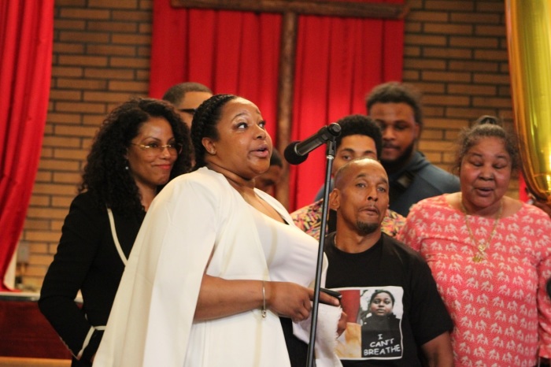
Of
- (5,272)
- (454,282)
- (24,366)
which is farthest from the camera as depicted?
(5,272)

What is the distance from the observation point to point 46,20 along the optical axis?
9.19m

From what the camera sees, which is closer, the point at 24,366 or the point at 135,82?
the point at 24,366

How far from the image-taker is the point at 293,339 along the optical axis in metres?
4.54

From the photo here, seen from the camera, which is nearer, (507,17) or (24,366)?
(507,17)

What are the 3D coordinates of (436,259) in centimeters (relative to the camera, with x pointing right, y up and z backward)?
(62, -29, -556)

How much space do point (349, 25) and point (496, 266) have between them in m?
5.42

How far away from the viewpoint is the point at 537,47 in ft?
8.87

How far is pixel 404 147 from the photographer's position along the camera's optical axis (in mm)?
7436

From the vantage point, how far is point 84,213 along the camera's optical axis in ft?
16.8

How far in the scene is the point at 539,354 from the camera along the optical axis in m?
5.44

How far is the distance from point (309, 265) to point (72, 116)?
257 inches

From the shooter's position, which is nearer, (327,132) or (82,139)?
(327,132)

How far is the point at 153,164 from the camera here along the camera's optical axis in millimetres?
5487

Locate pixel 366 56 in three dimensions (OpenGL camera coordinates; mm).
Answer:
(669, 935, -10637)

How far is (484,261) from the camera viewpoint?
5.44 meters

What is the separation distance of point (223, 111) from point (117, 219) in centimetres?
83

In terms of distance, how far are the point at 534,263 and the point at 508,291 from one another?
0.24 metres

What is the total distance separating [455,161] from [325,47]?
4617 mm

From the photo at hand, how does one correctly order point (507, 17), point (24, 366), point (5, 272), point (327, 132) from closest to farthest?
point (507, 17) → point (327, 132) → point (24, 366) → point (5, 272)

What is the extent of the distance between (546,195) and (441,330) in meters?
2.48

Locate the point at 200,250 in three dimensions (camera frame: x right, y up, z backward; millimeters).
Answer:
(-207, -184, -3991)

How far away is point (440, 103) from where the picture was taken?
1096 centimetres
